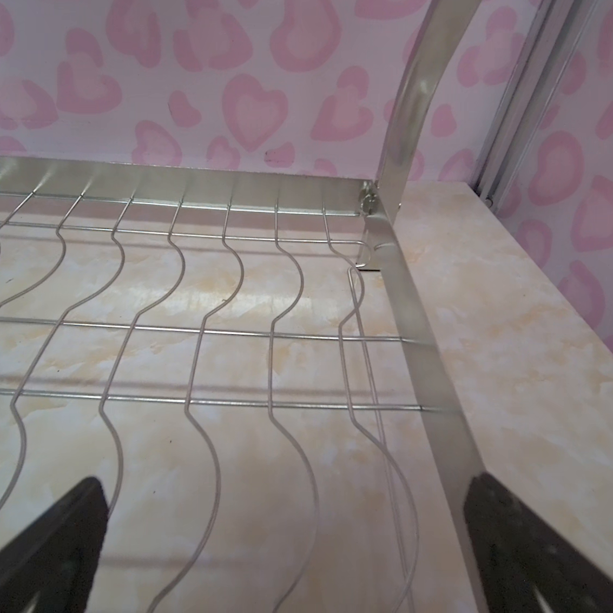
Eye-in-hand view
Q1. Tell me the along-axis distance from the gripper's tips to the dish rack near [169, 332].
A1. Something like 0.148 metres.

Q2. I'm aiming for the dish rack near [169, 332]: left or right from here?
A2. Left for the dish rack near [169, 332].

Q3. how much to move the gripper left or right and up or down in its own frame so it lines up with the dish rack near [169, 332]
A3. It's 0.079 metres left and 0.048 metres down.

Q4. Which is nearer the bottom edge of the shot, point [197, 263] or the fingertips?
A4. The fingertips are closer to the bottom edge than point [197, 263].

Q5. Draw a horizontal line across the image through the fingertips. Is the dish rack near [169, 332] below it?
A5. No.

